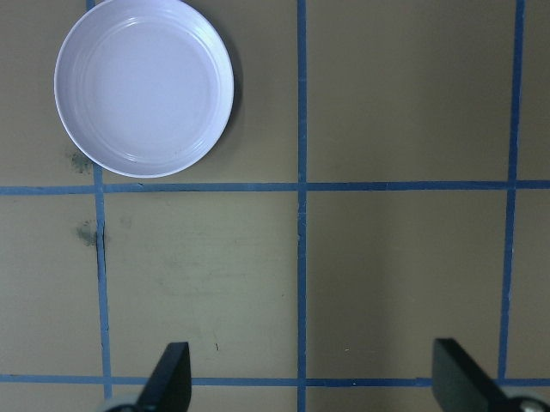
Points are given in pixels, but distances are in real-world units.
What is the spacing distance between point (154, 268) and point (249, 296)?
11.9cm

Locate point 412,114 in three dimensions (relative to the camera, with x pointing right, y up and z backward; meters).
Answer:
(0.150, 0.101, -0.450)

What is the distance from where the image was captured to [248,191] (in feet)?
1.521

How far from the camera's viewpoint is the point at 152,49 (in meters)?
0.450

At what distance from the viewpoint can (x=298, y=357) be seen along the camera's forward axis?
0.479 m

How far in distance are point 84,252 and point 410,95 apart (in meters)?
0.423

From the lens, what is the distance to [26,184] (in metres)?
0.471

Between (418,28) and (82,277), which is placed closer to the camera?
(418,28)

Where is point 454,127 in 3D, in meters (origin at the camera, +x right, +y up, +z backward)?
(0.198, 0.086, -0.450)

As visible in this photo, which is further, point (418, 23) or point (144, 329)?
point (144, 329)

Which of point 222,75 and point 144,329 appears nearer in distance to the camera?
point 222,75

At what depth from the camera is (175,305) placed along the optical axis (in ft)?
1.569

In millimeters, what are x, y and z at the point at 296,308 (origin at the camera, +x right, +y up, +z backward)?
(20, -125, -474)

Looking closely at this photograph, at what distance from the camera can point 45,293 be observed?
1.581 ft

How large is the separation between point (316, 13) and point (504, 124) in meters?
0.246

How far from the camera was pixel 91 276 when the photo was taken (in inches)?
18.83

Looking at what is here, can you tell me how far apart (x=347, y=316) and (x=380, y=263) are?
75 millimetres

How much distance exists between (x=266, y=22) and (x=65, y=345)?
1.492 feet

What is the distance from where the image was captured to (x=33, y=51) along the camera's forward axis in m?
0.457

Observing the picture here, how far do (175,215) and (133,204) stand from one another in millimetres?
52

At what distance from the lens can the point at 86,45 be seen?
0.441 m
